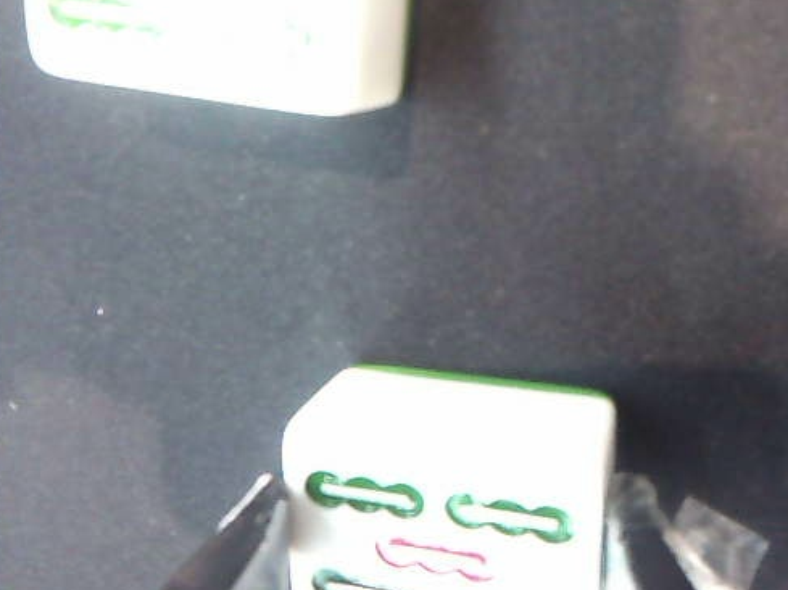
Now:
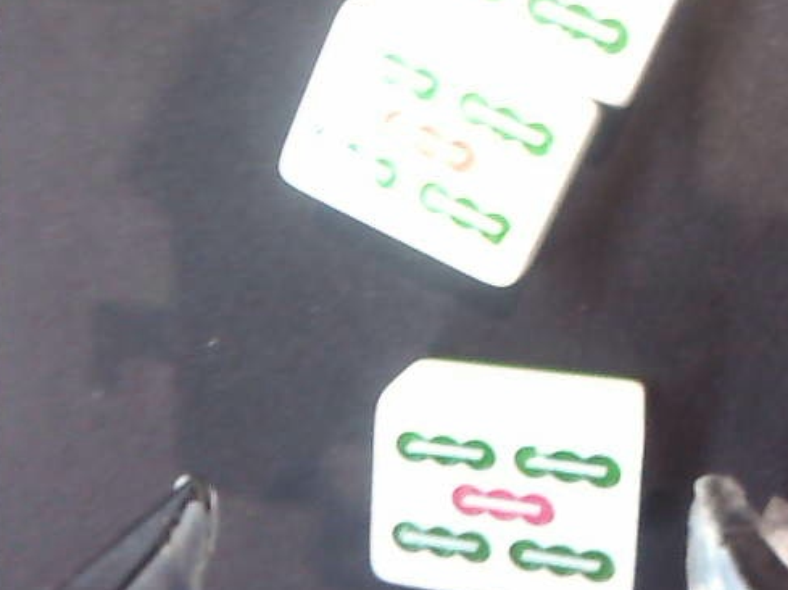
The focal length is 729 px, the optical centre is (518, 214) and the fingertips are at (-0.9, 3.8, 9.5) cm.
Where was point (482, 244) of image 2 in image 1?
[295, 71]
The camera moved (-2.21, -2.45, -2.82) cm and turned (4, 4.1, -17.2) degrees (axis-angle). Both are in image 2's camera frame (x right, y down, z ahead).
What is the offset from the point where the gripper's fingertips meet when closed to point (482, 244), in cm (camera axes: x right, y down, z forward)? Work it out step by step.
In image 1: (295, 71)
Lens distortion: small
Corrected for the turn = (295, 71) rotated by (-4, -4.1, 17.2) degrees = (287, 52)
Parallax in x = 287 - 482 = -195 px
Pixels from centre = 287 - 518 = -231 px
Depth = (focal length * move right - pixels from centre * move ahead) / parallax = (729 * (-2.21) - (-231) * (-2.82)) / (-195) = (-1611.09 - 651.42) / (-195) = -2262.51 / (-195) = 11.6 cm
Right of the camera = (x - centre x) * depth / focal length = (482 - 518) * 11.6 / 729 = -0.6 cm
Down from the camera = (y - centre y) * depth / focal length = (244 - 214) * 11.6 / 729 = 0.5 cm
From the fingertips = (right, down, depth) - fingertips = (-0.6, 0.5, 11.6) - (-0.9, 3.8, 9.5) = (0.3, -3.3, 2.1) cm
Between the fingers? no
